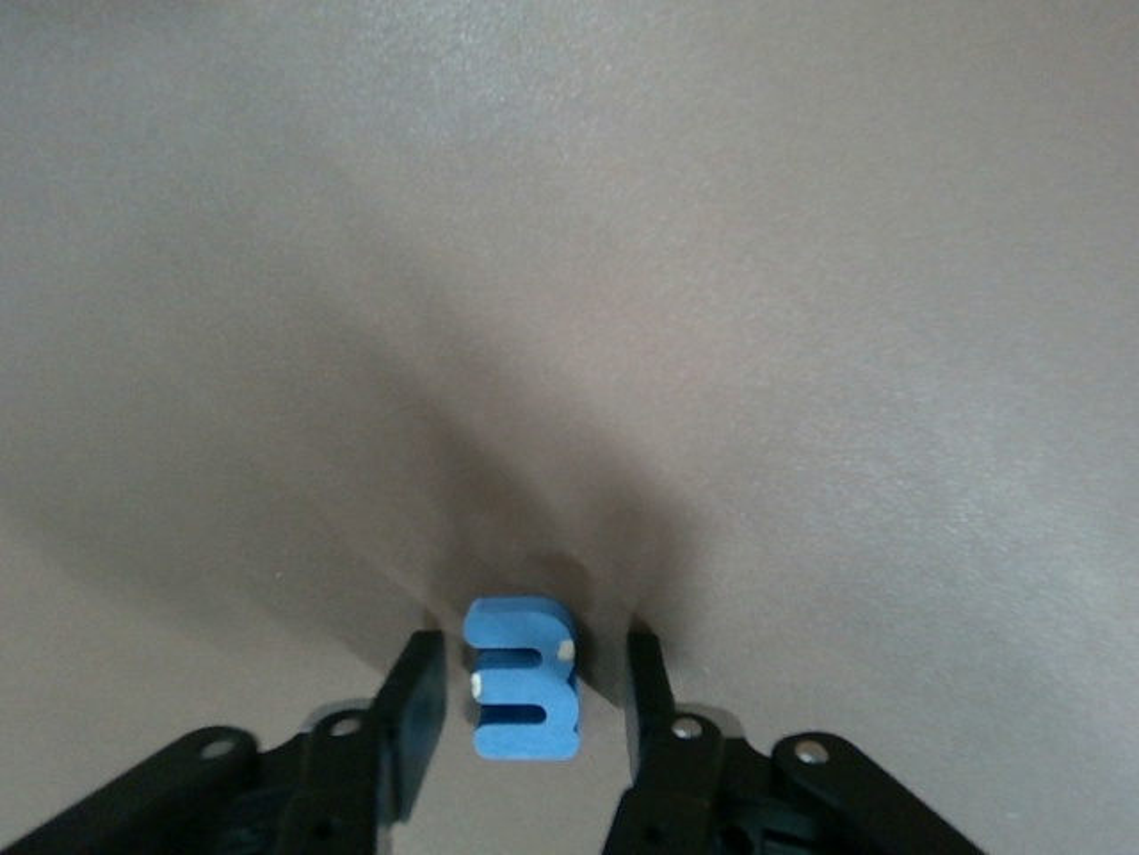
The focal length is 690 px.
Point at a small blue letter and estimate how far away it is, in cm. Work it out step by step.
Position in the image: (522, 679)
Endpoints: (521, 597), (521, 759)
Size in the image = 759 - 597 = 162 px
Physical size ≈ 3.7 cm
Distance from the camera = focal length · physical size / size in the image = 690 · 3.7 / 162 = 15.8 cm
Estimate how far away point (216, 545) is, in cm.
15.6
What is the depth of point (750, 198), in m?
0.13
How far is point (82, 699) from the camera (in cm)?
16.7
